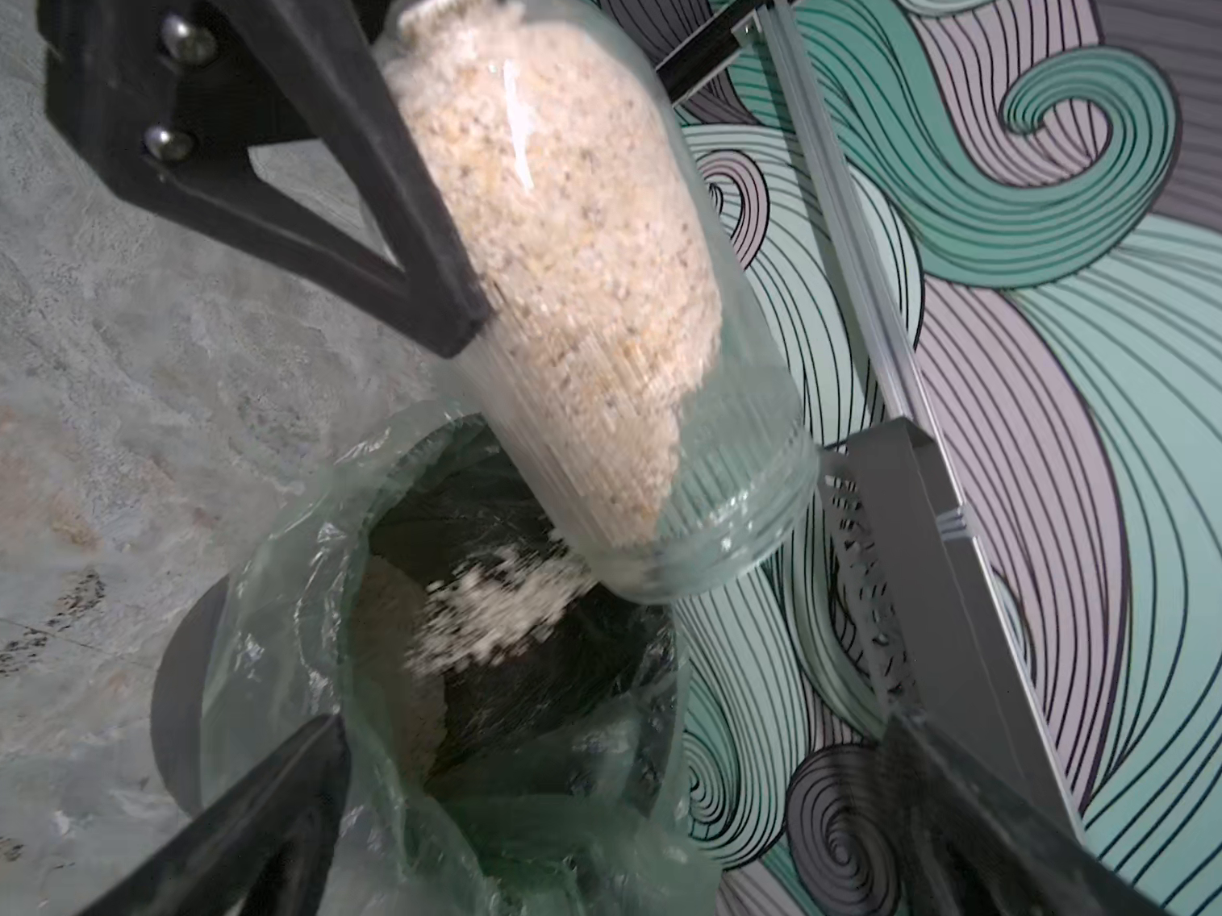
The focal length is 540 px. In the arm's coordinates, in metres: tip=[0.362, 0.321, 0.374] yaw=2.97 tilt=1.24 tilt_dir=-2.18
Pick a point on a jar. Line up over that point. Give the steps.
Jar: pixel (620, 368)
Where the gripper would land: (73, 778)
Error right in the picture ≈ -0.008 m (measured in the arm's xy plane; from this camera angle, the point appears right of the landing spot)
Error up in the picture ≈ 0.069 m
Picture right, in the arm's axes = (cos(yaw), sin(yaw)) = (cos(2.97), sin(2.97)) = (-0.985, 0.171)
Picture up, in the arm's axes = (-sin(yaw), cos(yaw)) = (-0.171, -0.985)
Move = error right × picture right + error up × picture up = -0.008 × (-0.985, 0.171) + 0.069 × (-0.171, -0.985) = (-0.004, -0.069) m
New position = tip + move = (0.362, 0.321) + (-0.004, -0.069) = (0.358, 0.252) m
Length of the move = √((-0.004)² + (-0.069)²) = 0.069 m
Lined up to begin with (within 0.02 m)? 0.069 ≥ 0.02, so no
